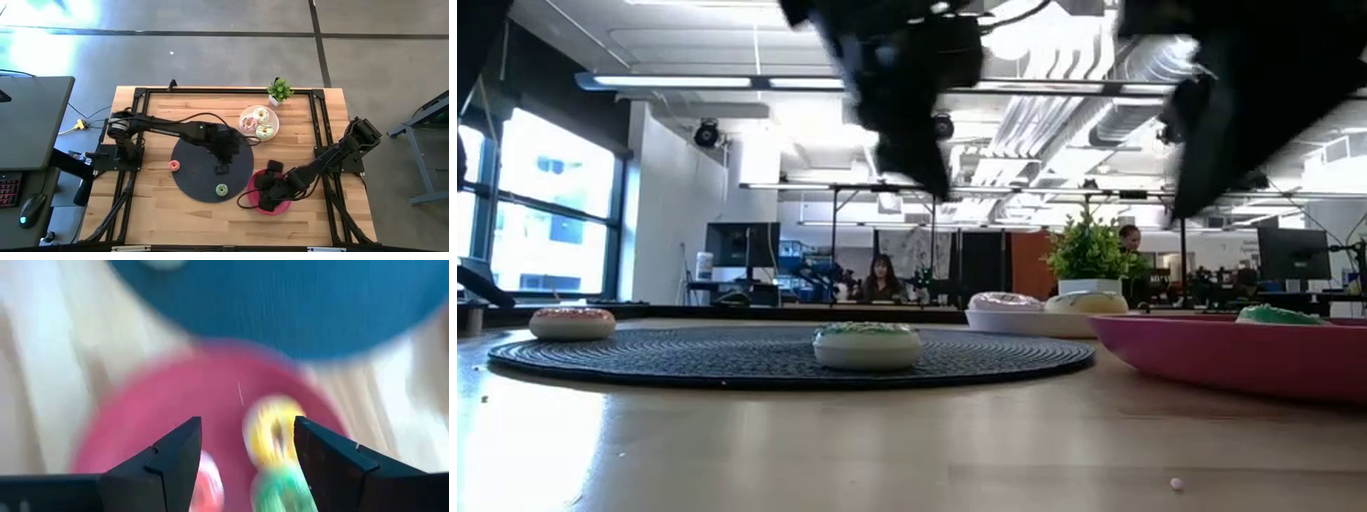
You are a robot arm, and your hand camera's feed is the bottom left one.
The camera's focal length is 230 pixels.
**Question:** Depth comparison between pixel (x=405, y=420) and the tiny yellow donut @ (x=273, y=431): which is farther?
**Answer:** Pixel (x=405, y=420).

**Question:** Guess how far pixel (x=249, y=365) is from the lens. Answer in centimeters.
**Answer:** 17.2 centimetres.

**Question:** How far from the camera would you say pixel (x=381, y=418) is? Answer in centimeters.
**Answer:** 18.8 centimetres.

**Question:** Work out whether pixel (x=252, y=462) or pixel (x=328, y=430) is the more distant one.
**Answer:** Pixel (x=252, y=462).

**Question:** Find the depth of pixel (x=237, y=360). Answer in centimeters.
**Answer:** 17.1 centimetres.

**Question:** what is distance of pixel (x=246, y=462) to the camera
Answer in centimeters.
**Answer:** 17.3 centimetres.

